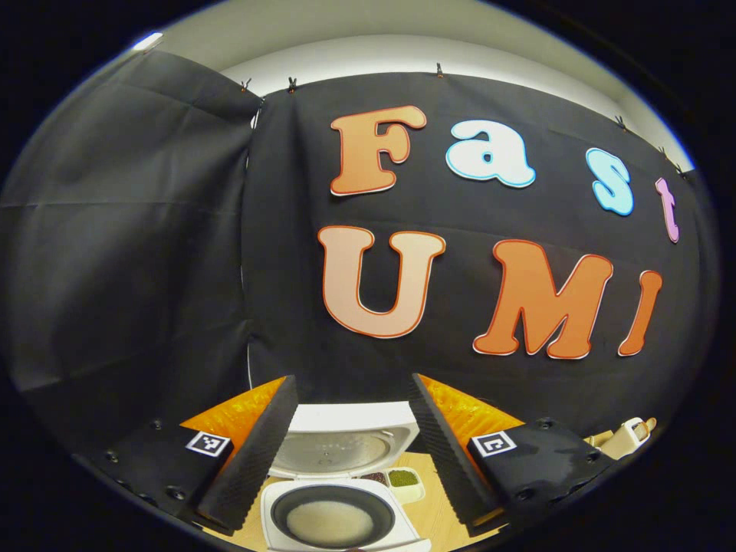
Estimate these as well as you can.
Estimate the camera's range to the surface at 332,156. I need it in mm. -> 637 mm
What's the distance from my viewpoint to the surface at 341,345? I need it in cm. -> 67.2 cm
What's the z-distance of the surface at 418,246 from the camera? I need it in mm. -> 566 mm
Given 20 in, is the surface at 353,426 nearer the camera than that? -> yes
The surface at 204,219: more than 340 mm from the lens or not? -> yes
